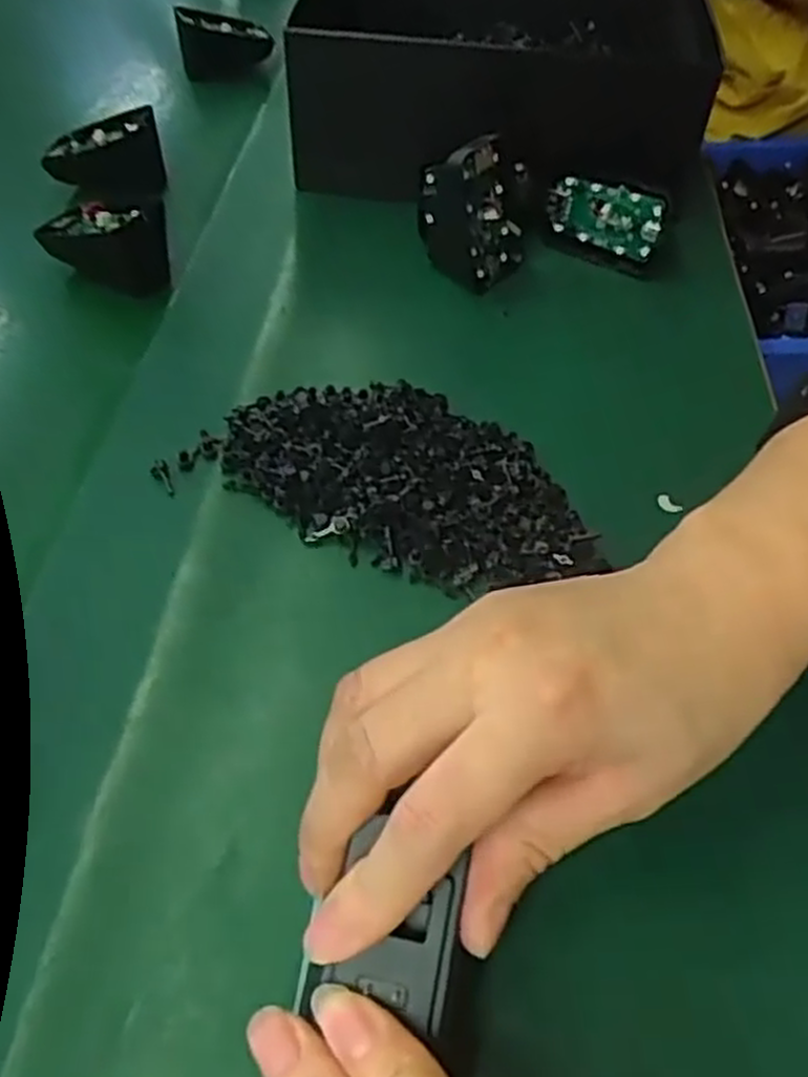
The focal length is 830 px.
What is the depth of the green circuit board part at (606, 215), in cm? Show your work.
Edge pixels: (546, 198), (662, 233)
Actual size ~ 6.5 cm
Apparent size = sqrt((662 - 546)**2 + (233 - 198)**2) = 121 px
Depth = focal length * actual size / apparent size = 830 * 6.5 / 121 = 44.6 cm
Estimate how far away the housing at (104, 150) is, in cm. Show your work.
Edge pixels: (41, 158), (163, 158)
Actual size ~ 7.3 cm
Apparent size = 163 - 41 = 122 px
Depth = focal length * actual size / apparent size = 830 * 7.3 / 122 = 49.7 cm
